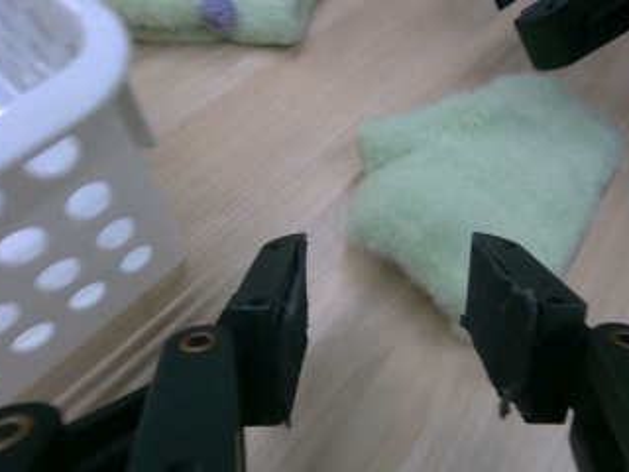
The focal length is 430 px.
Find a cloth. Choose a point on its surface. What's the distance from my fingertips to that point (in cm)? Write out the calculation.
Where the fingertips would meet: at (392, 264), depth ≈ 11.4 cm
Cloth: at (500, 168), depth ≈ 13.3 cm
Forward = object depth − fingertip depth = 13.3 − 11.4 = 1.9 cm
Right of the fingertips ≈ 3.5 cm
Down from the fingertips ≈ -2.9 cm
Straight-line distance = √(forward² + right² + down²) = √(1.9² + 3.5² + (-2.9)²) = 4.9 cm
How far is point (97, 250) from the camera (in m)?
0.10
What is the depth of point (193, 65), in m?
0.19
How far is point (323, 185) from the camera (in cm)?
16.1
